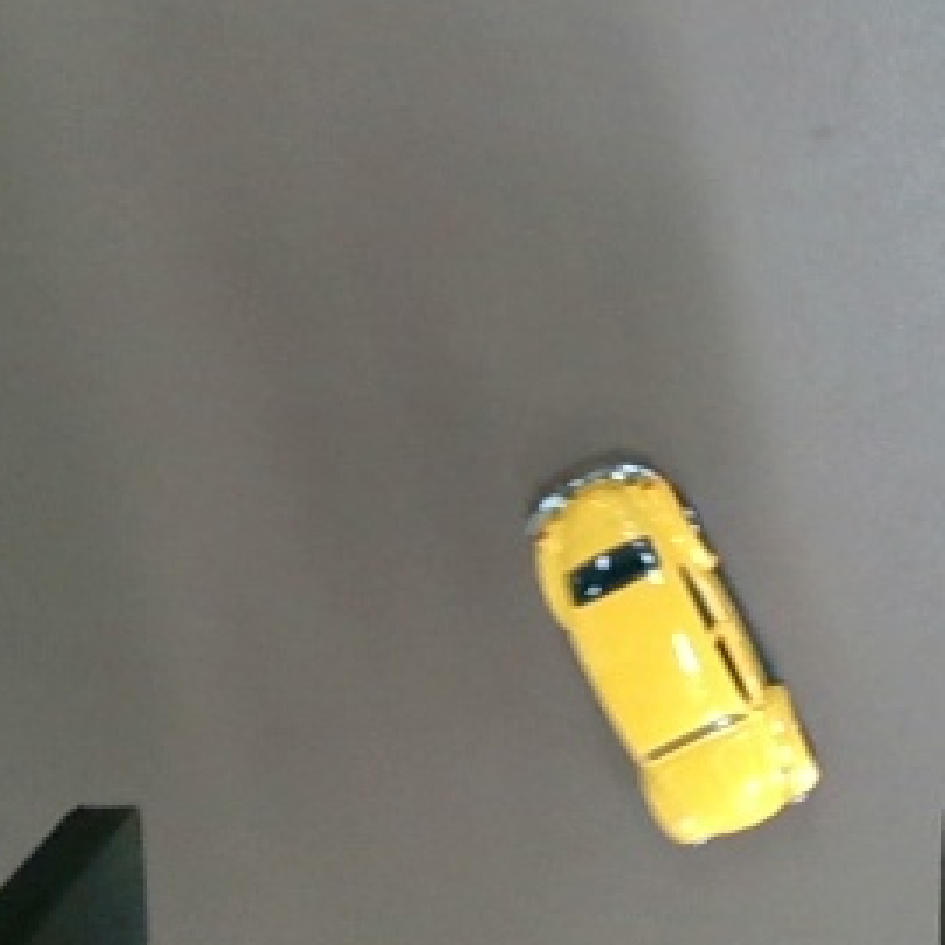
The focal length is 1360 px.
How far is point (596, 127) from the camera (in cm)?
38.0
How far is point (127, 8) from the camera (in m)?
0.390
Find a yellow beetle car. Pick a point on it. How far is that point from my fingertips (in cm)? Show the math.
Where the fingertips would meet: at (548, 825), depth: about 16.4 cm
Yellow beetle car: at (705, 719), depth: about 36.0 cm
Forward = object depth - fingertip depth = 36.0 - 16.4 = 19.6 cm
Right of the fingertips: about 2.9 cm
Down from the fingertips: about 4.6 cm
Straight-line distance = sqrt(forward^2 + right^2 + down^2) = sqrt(19.6^2 + 2.9^2 + 4.6^2) = 20.3 cm
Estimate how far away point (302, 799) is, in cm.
40.8
